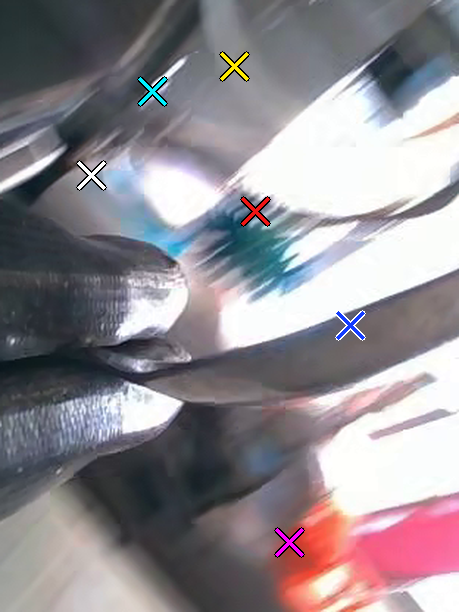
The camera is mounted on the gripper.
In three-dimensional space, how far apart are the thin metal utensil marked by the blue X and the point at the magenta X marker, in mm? Around 478 mm, point to point.
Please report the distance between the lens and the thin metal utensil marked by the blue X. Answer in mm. Roughly 63 mm.
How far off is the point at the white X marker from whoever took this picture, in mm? It's roughly 491 mm from the lens.
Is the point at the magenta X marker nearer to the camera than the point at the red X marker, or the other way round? The point at the red X marker, by the look of it.
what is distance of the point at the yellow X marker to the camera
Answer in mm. Approximately 485 mm.
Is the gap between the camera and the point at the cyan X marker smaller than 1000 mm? yes
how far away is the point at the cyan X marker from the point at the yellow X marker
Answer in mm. Straight line: 73 mm.
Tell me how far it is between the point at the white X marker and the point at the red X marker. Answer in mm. Roughly 183 mm.
